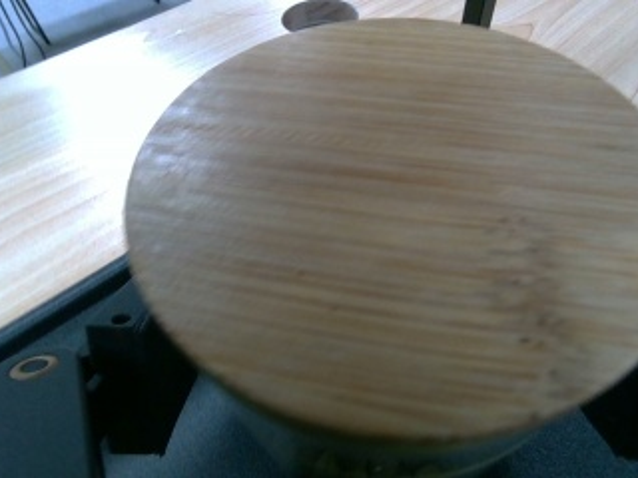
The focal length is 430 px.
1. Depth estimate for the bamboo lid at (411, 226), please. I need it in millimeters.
About 45 mm from the camera.
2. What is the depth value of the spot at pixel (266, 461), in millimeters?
Maybe 113 mm.
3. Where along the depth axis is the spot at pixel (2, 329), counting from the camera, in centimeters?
The depth is 13.6 cm.
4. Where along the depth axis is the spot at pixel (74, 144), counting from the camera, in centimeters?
22.0 cm, roughly.
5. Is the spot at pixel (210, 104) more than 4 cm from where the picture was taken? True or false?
True
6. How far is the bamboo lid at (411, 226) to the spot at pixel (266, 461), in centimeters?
I'd say 9.3 cm.
